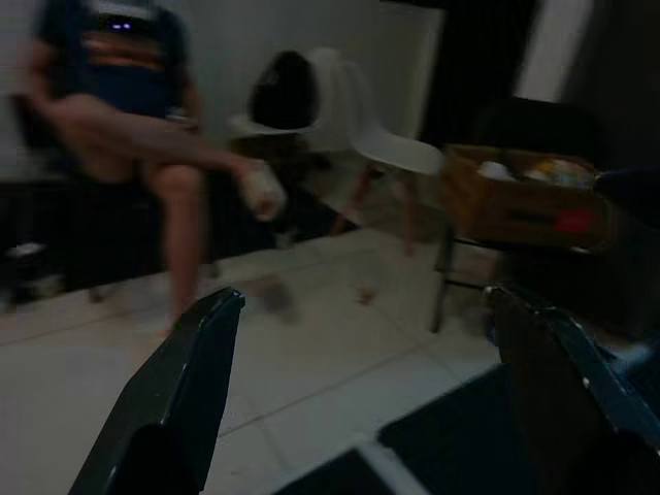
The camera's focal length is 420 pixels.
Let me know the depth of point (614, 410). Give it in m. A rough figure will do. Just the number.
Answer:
0.06
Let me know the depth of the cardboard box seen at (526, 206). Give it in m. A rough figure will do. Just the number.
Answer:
1.04
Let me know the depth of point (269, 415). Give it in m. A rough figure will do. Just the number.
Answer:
0.98
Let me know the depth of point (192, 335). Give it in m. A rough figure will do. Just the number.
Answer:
0.08
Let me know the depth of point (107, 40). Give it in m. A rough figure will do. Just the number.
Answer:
1.15
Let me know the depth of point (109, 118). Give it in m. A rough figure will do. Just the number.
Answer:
0.94
